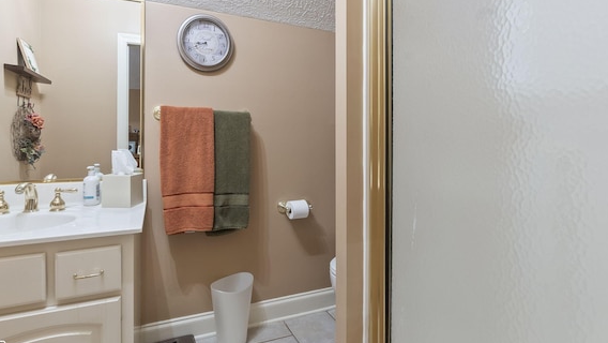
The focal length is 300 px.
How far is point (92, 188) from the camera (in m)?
1.357
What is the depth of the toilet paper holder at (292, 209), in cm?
178.0
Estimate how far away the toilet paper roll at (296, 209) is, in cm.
172.7
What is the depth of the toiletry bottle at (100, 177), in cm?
139.8
